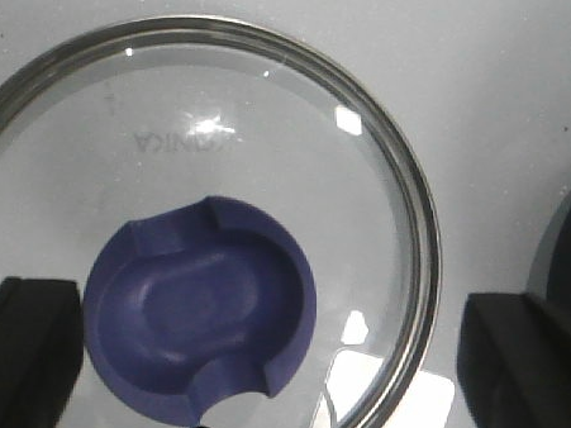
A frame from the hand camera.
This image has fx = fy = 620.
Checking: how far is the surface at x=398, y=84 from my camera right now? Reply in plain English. Roughly 22.8 cm from the viewpoint.
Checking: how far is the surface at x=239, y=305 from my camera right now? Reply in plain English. Roughly 17.6 cm from the viewpoint.
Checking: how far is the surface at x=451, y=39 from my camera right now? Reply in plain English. Roughly 22.9 cm from the viewpoint.
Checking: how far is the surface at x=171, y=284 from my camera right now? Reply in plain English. Roughly 17.2 cm from the viewpoint.
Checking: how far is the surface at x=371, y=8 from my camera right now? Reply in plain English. Roughly 22.3 cm from the viewpoint.
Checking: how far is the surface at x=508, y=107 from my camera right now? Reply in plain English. Roughly 23.5 cm from the viewpoint.
